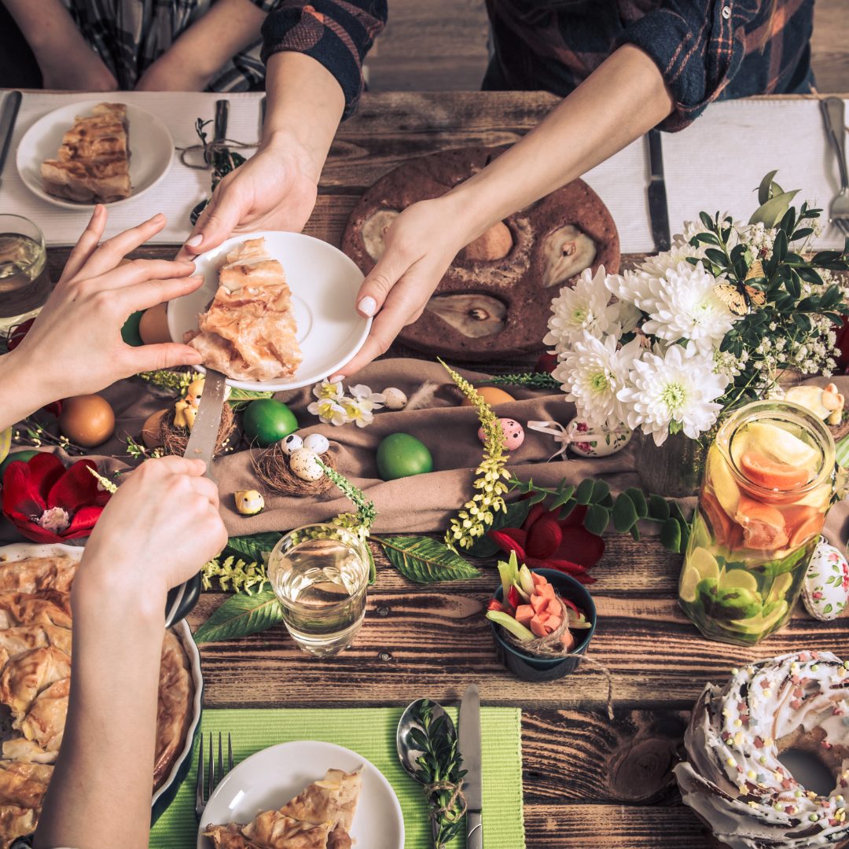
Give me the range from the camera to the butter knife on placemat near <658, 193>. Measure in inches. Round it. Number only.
49
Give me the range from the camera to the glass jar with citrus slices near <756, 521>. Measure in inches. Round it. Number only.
34
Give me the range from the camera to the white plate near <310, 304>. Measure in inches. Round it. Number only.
41
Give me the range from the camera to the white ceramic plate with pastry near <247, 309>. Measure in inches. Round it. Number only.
39
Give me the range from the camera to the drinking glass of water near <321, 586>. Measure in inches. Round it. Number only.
39
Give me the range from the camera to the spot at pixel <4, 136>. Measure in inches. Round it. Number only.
50
